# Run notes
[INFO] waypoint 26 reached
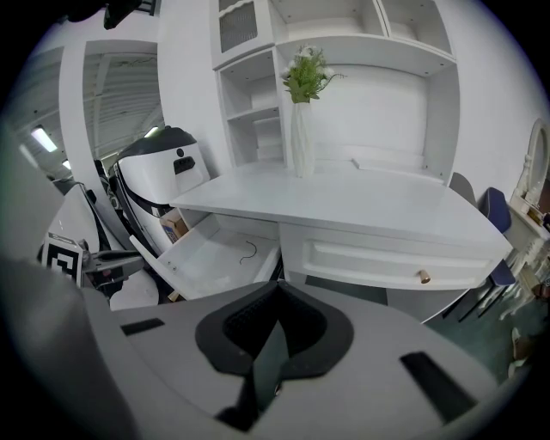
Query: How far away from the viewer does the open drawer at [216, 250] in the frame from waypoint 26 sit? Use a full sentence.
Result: The distance between the lens and the open drawer at [216, 250] in the frame from waypoint 26 is 438 mm.
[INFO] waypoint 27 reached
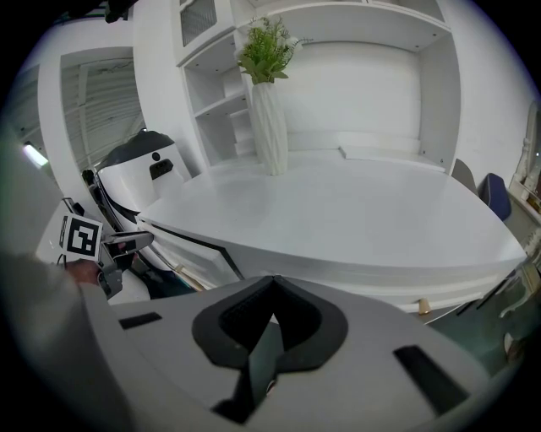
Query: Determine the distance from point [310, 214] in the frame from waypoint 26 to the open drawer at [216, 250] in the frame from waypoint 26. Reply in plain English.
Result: Straight-line distance, point [310, 214] in the frame from waypoint 26 to the open drawer at [216, 250] in the frame from waypoint 26: 382 mm.
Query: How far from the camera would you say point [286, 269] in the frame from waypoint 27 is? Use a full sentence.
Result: Seen from the camera, point [286, 269] in the frame from waypoint 27 lies at a depth of 137 mm.
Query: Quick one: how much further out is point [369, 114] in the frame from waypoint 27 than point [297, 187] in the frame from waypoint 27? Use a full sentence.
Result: The distance from the camera to point [369, 114] in the frame from waypoint 27 exceeds that to point [297, 187] in the frame from waypoint 27 by 151 mm.
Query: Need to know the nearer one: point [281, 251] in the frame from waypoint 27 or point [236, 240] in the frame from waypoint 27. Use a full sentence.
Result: Measured from the camera, the closer of point [281, 251] in the frame from waypoint 27 and point [236, 240] in the frame from waypoint 27 is point [281, 251] in the frame from waypoint 27.
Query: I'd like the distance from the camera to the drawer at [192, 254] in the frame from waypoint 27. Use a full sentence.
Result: The drawer at [192, 254] in the frame from waypoint 27 has a depth from the camera of 169 mm.
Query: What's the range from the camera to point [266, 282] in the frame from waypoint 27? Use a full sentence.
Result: From where the picture was taken, point [266, 282] in the frame from waypoint 27 is about 95 mm away.
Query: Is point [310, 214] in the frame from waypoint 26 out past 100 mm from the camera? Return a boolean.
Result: True
